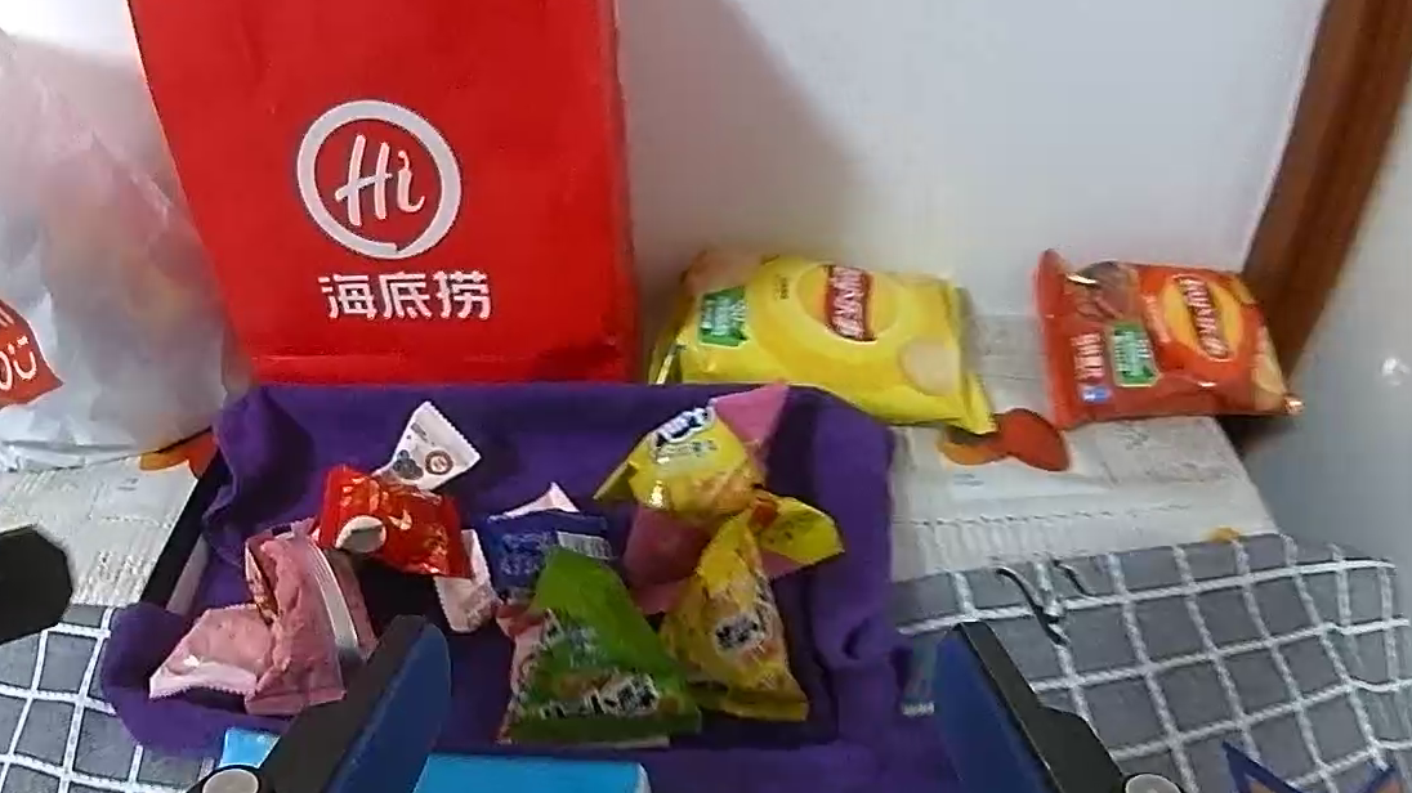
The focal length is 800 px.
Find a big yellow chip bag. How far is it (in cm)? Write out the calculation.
Position in the image: (831, 334)
Edge pixels: (674, 315), (973, 359)
Span in pixels = √((973 − 674)² + (359 − 315)²) = 302 px
Physical span ≈ 17.4 cm
Distance from the camera = focal length × physical span ÷ span in pixels = 800 × 17.4 ÷ 302 = 46.1 cm
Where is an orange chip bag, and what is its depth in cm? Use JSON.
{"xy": [1158, 344], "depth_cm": 44.0}
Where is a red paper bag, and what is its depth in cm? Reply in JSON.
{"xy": [407, 138], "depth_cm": 32.3}
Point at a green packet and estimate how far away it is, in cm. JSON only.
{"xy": [591, 654], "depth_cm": 25.9}
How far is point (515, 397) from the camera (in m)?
0.410
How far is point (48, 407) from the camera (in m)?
0.364
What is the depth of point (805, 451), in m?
0.388
